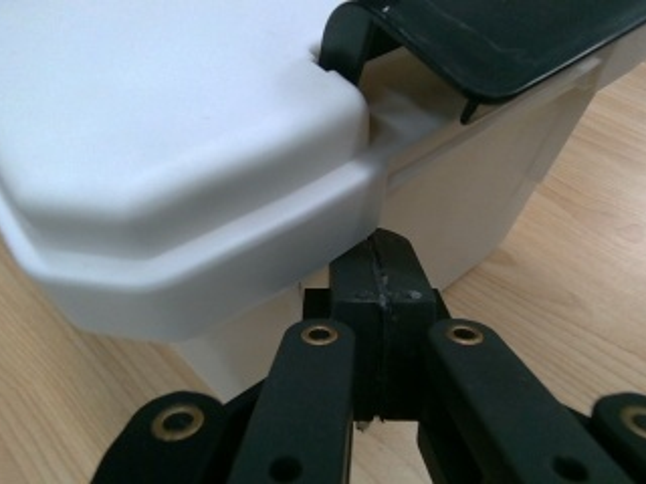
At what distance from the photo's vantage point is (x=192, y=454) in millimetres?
53

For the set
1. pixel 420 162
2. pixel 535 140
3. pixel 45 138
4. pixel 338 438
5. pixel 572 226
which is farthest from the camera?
pixel 572 226

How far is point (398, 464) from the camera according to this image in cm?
16.8

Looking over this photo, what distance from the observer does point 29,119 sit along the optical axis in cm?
8.1

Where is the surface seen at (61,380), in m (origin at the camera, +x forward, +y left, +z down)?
(0.191, 0.113, 0.060)

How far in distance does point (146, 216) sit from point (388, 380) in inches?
1.98

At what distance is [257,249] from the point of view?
7.9 centimetres

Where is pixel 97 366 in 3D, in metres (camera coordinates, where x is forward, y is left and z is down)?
(0.194, 0.099, 0.055)

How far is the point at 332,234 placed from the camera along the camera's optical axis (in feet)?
0.297

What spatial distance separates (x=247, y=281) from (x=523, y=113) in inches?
3.60

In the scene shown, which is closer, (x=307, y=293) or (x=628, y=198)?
(x=307, y=293)

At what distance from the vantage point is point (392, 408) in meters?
0.079

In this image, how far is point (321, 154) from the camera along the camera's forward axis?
0.082 m

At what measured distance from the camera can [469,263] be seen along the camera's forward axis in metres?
0.206

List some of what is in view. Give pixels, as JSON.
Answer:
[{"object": "black latch", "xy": [509, 39]}]

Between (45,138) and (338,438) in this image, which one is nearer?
(338,438)

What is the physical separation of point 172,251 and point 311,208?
0.027 meters

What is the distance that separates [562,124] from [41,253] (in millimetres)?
174
